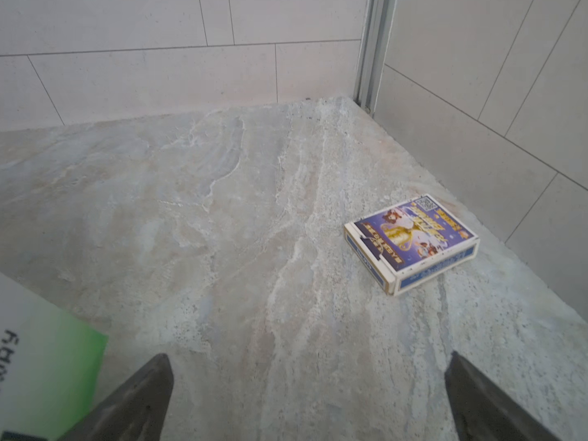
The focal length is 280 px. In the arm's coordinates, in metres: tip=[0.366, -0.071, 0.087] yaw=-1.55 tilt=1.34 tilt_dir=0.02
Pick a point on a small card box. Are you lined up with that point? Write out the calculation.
Small card box: pixel (411, 241)
Where the gripper would land if lowered vertically: (306, 434)
Offset right in the picture ≈ 0.082 m
Offset up in the picture ≈ 0.112 m
Picture right, in the arm's axes = (cos(yaw), sin(yaw)) = (cos(-1.55), sin(-1.55)) = (0.021, -1.000)
Picture up, in the arm's axes = (-sin(yaw), cos(yaw)) = (1.000, 0.021)
Move = offset right × picture right + offset up × picture up = 0.082 × (0.021, -1.000) + 0.112 × (1.000, 0.021) = (0.114, -0.080) m
New position = tip + move = (0.366, -0.071) + (0.114, -0.080) = (0.480, -0.151) m
Distance to move = √(0.114² + (-0.080)²) = 0.139 m
Lined up (within 0.02 m)? 0.139 ≥ 0.02, so no
